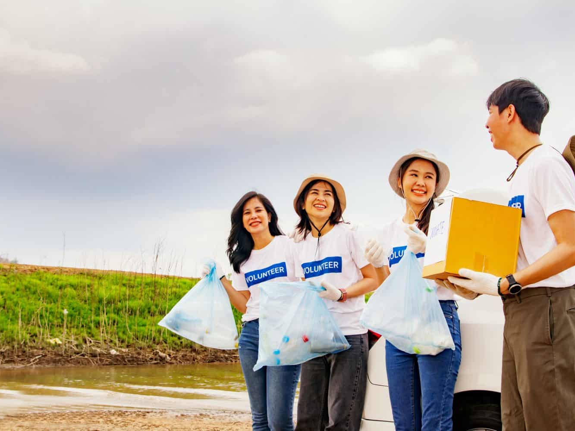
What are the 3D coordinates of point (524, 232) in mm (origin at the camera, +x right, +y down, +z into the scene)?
(890, 63, 2252)

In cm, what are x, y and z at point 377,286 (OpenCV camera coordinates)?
(52, 41, 347)

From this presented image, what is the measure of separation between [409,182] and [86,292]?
475 inches

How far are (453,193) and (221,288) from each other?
1.79 metres

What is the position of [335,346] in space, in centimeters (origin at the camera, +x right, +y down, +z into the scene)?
(26, 70, 322)

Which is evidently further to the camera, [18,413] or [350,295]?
[18,413]

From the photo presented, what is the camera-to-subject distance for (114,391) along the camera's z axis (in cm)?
886

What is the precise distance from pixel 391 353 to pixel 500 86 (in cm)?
138

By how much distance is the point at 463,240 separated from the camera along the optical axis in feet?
7.19

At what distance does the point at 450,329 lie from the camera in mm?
2878

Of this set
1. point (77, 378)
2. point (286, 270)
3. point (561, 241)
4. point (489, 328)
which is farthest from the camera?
point (77, 378)

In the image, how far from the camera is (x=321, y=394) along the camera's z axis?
132 inches

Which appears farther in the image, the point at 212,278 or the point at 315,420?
the point at 212,278

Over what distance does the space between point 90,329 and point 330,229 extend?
34.2 feet

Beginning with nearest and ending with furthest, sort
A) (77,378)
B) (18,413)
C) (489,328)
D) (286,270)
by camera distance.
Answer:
(489,328) < (286,270) < (18,413) < (77,378)

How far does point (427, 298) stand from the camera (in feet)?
9.10

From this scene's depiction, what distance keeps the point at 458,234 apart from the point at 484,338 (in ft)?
3.24

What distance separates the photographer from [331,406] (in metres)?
3.24

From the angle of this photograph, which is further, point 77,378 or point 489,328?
point 77,378

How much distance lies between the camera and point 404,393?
9.56 feet

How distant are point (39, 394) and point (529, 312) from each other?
7.96 metres

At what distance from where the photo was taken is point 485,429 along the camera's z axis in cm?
292

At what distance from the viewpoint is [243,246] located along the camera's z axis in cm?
402
